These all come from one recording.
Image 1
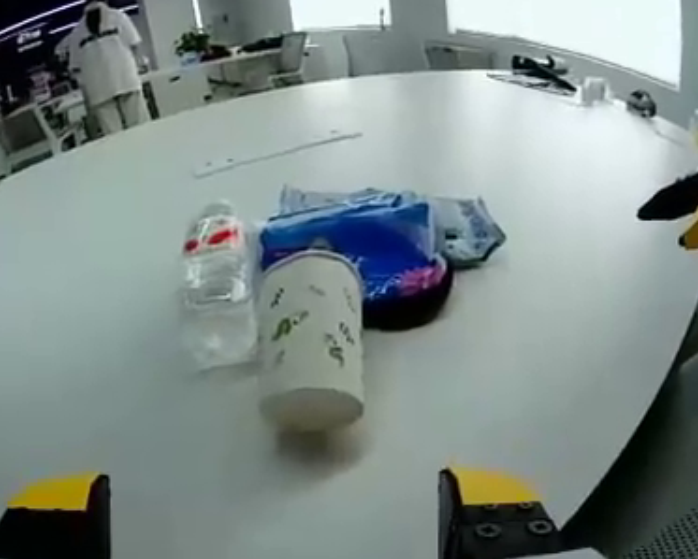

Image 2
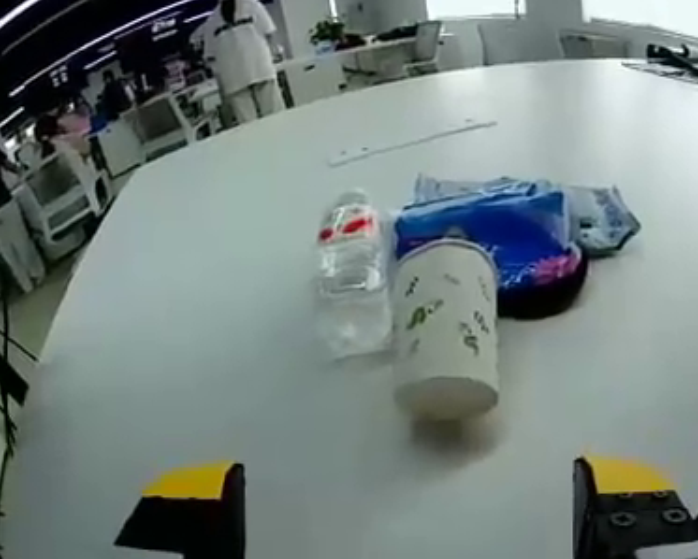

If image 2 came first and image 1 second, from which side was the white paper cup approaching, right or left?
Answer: right
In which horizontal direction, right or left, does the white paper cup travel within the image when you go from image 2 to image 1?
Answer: left
